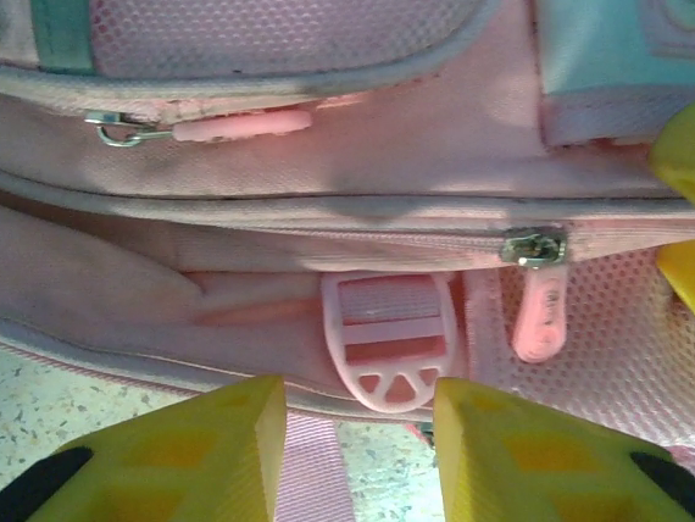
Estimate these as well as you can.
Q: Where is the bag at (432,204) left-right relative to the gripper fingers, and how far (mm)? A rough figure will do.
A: Right: 16 millimetres.
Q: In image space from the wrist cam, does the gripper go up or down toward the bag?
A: Up.
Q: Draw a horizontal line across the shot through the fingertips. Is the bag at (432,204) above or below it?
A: Above.
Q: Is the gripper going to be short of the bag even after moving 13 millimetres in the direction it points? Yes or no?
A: Yes.
